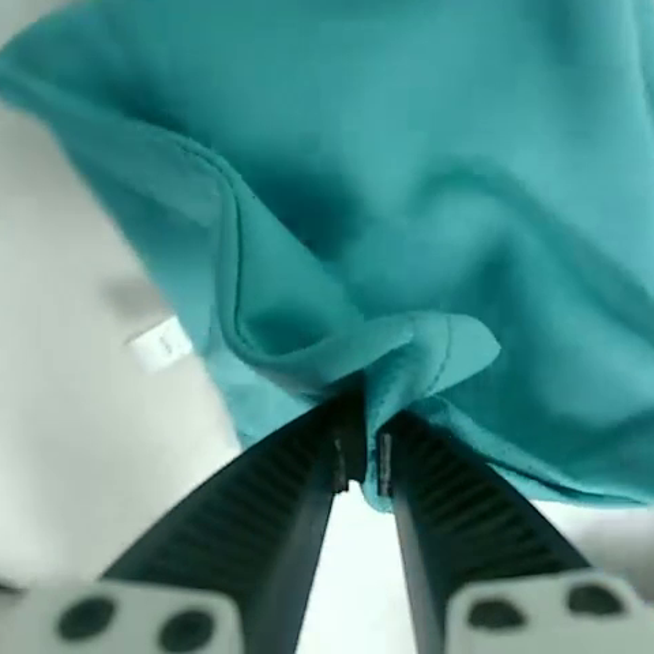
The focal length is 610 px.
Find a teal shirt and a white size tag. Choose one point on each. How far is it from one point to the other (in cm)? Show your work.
Teal shirt: at (435, 200), depth ≈ 16.3 cm
White size tag: at (162, 344), depth ≈ 19.0 cm
Difference in the image plane ≈ 9.1 cm
Depth difference = 19.0 - 16.3 = 2.7 cm
Straight-line distance = √(difference in the image plane² + depth difference²) = √(9.1² + 2.7²) = 9.5 cm
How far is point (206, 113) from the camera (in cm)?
15.4
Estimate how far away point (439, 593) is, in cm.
8.1
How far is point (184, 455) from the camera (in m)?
0.209
